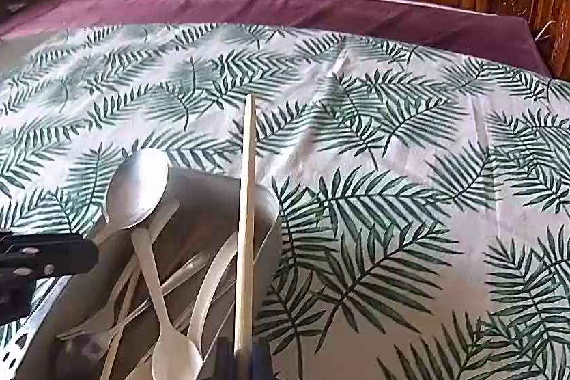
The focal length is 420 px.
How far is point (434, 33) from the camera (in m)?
0.783
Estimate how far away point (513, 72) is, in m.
0.456
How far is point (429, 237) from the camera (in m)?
0.312
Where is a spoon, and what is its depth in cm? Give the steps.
Pixel: (140, 180)
Endpoints: (113, 233), (156, 149)
Apparent size = √((156 − 113)² + (233 − 149)²) = 94 px
True size ≈ 5.5 cm
Depth = focal length × true size ÷ apparent size = 420 × 5.5 ÷ 94 = 24.6 cm
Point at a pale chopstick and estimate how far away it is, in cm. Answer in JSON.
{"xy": [242, 316], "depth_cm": 13.3}
